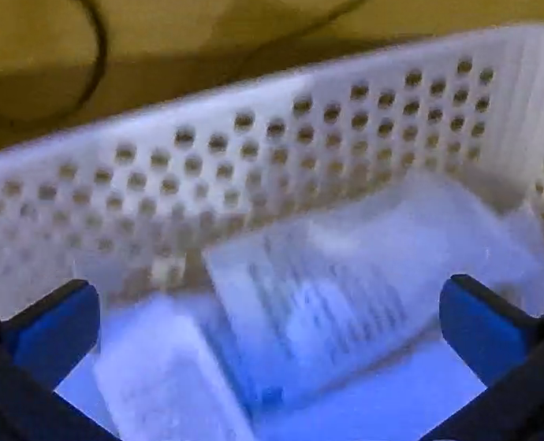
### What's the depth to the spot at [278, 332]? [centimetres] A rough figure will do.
22

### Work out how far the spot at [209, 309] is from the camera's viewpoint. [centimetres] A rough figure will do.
23

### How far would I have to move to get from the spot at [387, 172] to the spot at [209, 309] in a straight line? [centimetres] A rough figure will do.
10

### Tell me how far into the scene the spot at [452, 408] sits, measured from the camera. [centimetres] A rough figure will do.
20

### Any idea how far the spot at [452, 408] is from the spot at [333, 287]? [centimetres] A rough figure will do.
7

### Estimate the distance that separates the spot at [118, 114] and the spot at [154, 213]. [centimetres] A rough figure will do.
15

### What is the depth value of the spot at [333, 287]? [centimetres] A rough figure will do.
23

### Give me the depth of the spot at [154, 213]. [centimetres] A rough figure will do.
24

